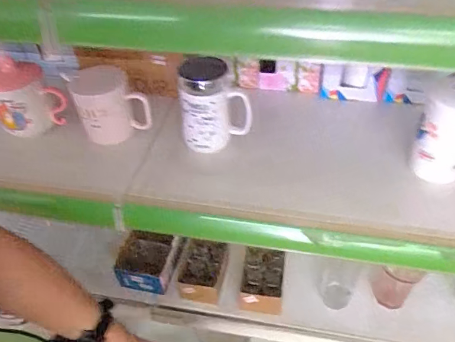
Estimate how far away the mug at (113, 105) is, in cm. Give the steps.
Opposite edges: (89, 67), (123, 141)
Physical size ~ 13.1 cm
Size in pixels = sqrt((123 - 89)**2 + (141 - 67)**2) = 81 px
Focal length ~ 410 px
Distance = focal length * physical size / size in pixels = 410 * 13.1 / 81 = 66.3 cm
